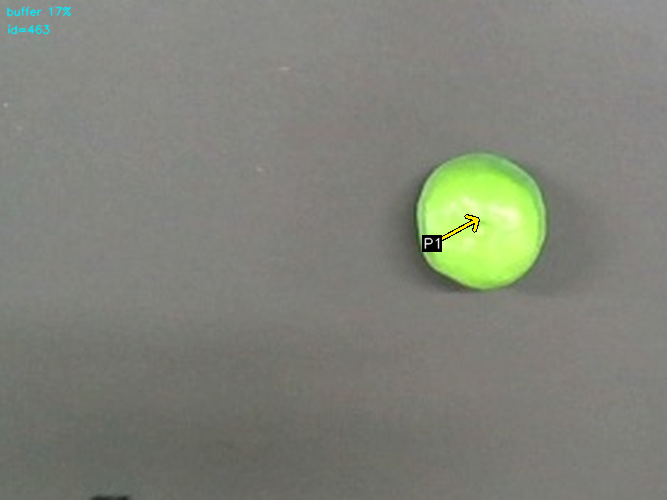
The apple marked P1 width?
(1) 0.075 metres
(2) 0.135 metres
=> 1
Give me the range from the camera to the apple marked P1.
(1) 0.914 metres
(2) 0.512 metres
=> 2
